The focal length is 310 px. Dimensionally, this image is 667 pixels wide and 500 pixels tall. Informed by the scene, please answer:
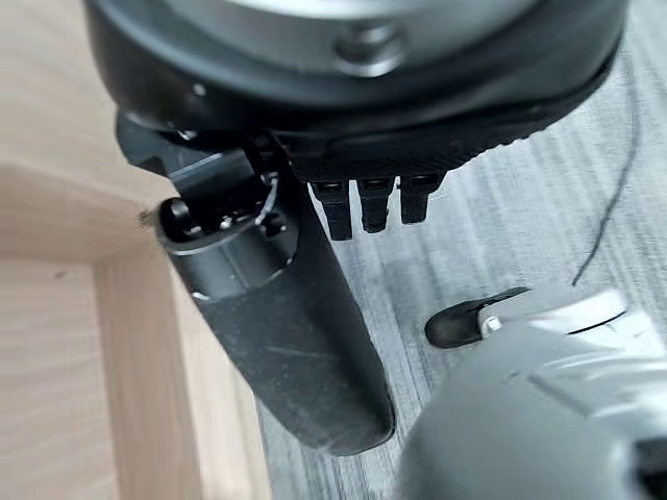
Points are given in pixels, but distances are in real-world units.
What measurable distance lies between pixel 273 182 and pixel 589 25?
0.060 meters

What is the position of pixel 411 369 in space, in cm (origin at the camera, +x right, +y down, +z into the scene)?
(14.4, 20.3, 58.5)

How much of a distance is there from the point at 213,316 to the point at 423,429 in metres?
0.154

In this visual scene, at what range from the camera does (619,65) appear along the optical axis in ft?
1.727

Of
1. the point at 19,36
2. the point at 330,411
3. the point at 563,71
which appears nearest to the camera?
the point at 563,71

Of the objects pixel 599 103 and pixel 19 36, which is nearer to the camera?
pixel 19 36

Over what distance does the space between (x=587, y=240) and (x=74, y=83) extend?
0.727 metres

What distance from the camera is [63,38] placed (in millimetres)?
280

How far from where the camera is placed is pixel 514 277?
545 mm

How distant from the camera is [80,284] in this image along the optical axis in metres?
0.644

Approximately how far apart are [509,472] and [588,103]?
66.1cm

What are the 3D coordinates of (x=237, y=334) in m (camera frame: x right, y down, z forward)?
(-0.024, 0.019, 0.078)

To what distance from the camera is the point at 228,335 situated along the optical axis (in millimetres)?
79

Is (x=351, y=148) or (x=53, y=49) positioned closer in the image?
(x=351, y=148)

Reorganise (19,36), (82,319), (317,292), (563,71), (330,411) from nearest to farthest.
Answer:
(563,71) < (317,292) < (330,411) < (19,36) < (82,319)

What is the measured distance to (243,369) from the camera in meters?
0.089

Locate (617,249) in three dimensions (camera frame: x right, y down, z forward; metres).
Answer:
(0.455, -0.017, 0.503)

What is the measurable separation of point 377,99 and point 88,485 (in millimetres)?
809

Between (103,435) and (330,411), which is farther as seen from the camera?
(103,435)

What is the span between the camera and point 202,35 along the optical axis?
1.69 inches

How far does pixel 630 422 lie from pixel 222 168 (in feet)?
0.502

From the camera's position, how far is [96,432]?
601 millimetres

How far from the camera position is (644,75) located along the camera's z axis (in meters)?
0.512
